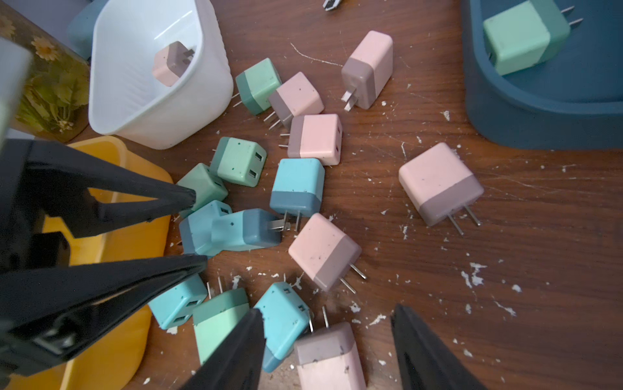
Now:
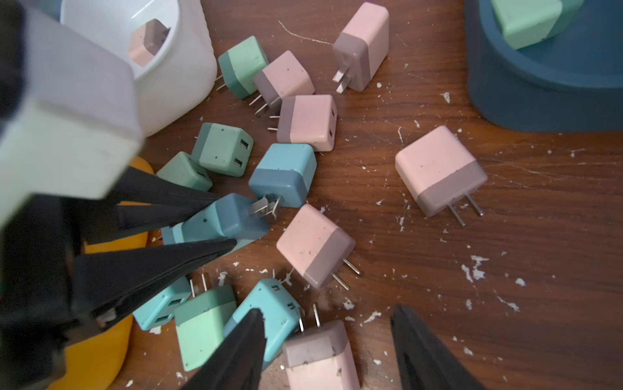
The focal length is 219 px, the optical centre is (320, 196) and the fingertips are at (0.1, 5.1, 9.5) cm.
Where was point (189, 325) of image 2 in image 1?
[206, 325]
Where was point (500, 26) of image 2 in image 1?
[494, 54]
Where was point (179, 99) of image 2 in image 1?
[199, 115]
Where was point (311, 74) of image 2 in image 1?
[321, 93]
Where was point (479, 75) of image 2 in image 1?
[475, 97]
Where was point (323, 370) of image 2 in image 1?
[332, 367]
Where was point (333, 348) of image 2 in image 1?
[341, 347]
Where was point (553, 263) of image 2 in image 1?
[547, 271]
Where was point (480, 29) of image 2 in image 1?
[474, 58]
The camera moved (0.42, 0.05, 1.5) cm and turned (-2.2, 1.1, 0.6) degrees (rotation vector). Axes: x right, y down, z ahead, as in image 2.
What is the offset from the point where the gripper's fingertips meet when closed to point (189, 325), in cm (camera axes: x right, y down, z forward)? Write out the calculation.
Same point in image 1: (206, 325)
Lens distortion: small
Corrected for the turn = (206, 325) rotated by (2.2, -1.1, -0.6) degrees = (204, 316)
Parallax in x = 204 − 189 = 15 px
Pixels from centre = 204 − 320 = -116 px
Depth = (focal length × move right − pixels from centre × move ahead) ÷ parallax = (219 × 0.42 − (-116) × 1.5) ÷ 15 = (91.98 − (-174)) ÷ 15 = 265.98 ÷ 15 = 17.7 cm
Right of the camera ≈ -10.7 cm
Down from the camera ≈ 9.8 cm
From the fingertips = (right, down, depth) − fingertips = (-10.7, 9.8, 17.7) − (0.1, 5.1, 9.5) = (-10.8, 4.7, 8.2) cm
Between the fingers? no
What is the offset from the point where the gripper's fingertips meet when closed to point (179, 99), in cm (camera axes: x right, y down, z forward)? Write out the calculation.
Same point in image 1: (199, 115)
Lens distortion: small
Corrected for the turn = (199, 115) rotated by (2.2, -1.1, -0.6) degrees = (191, 106)
Parallax in x = 191 − 179 = 12 px
Pixels from centre = 191 − 320 = -129 px
Depth = (focal length × move right − pixels from centre × move ahead) ÷ parallax = (219 × 0.42 − (-129) × 1.5) ÷ 12 = (91.98 − (-193.5)) ÷ 12 = 285.48 ÷ 12 = 23.8 cm
Right of the camera ≈ -15.4 cm
Down from the camera ≈ -9.8 cm
From the fingertips = (right, down, depth) − fingertips = (-15.4, -9.8, 23.8) − (0.1, 5.1, 9.5) = (-15.5, -14.9, 14.3) cm
Between the fingers? no
